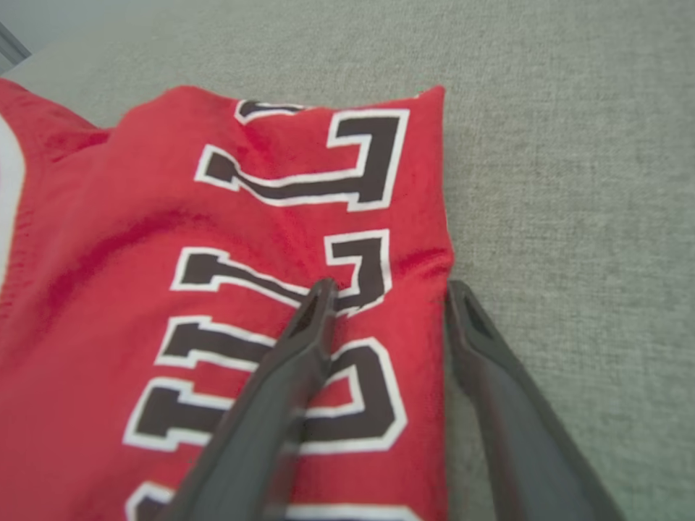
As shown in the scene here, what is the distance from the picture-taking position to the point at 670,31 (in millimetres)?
114

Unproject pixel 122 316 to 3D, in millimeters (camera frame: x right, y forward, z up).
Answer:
(-60, 99, -15)

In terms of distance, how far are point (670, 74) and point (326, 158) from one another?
0.380 ft

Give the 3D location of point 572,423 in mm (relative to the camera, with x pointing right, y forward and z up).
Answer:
(48, 72, -35)

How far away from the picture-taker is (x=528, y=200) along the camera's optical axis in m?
0.099

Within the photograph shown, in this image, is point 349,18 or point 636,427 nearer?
point 636,427

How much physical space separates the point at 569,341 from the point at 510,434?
0.107 ft

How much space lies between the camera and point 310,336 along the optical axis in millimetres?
86

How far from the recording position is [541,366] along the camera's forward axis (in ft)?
0.259

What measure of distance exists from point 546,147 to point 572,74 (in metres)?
0.036

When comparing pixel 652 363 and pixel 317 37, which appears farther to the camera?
pixel 317 37

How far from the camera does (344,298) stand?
10.4 cm

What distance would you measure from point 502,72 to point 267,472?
5.68 inches

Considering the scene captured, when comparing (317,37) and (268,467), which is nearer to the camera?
(268,467)

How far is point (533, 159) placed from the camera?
105 mm

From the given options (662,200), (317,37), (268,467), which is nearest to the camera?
(268,467)

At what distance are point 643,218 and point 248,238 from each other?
109mm

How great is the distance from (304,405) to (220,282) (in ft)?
0.137

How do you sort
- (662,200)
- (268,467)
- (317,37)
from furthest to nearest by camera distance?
1. (317,37)
2. (662,200)
3. (268,467)

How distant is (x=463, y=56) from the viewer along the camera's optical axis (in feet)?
0.456

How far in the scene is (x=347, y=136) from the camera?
11.1 cm

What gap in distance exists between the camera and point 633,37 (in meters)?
0.118

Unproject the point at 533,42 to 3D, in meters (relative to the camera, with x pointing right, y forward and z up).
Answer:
(0.072, 0.131, 0.085)
